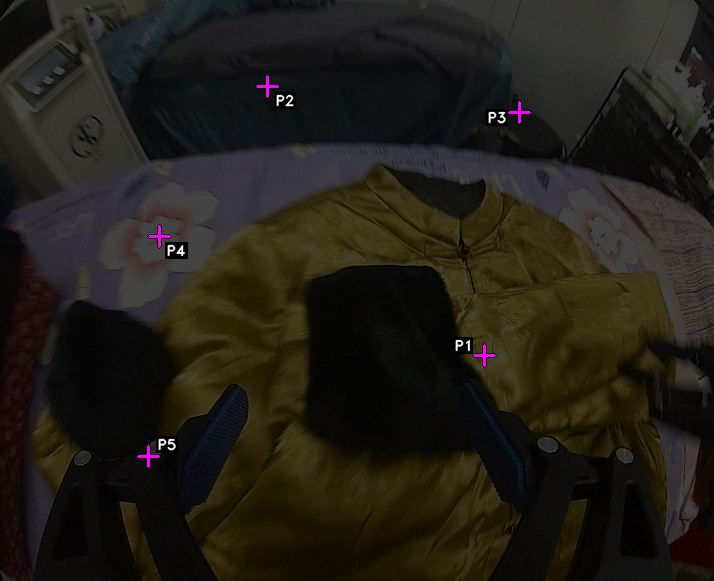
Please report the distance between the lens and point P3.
About 88.7 centimetres
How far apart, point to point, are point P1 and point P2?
About 90.4 centimetres
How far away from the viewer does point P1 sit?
About 21.4 centimetres
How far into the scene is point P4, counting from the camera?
About 28.9 centimetres
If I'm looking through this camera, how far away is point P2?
About 71.6 centimetres
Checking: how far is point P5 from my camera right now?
About 6.0 centimetres
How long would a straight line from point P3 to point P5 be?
About 130.3 centimetres
